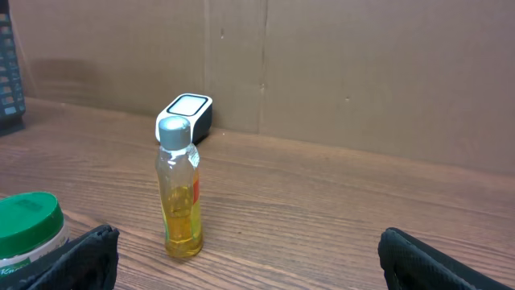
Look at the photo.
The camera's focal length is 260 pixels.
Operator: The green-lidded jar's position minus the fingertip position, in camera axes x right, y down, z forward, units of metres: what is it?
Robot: (-0.197, 0.040, 0.131)
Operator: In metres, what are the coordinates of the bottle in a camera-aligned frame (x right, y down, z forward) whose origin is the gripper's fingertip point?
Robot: (-0.079, 0.013, 0.177)
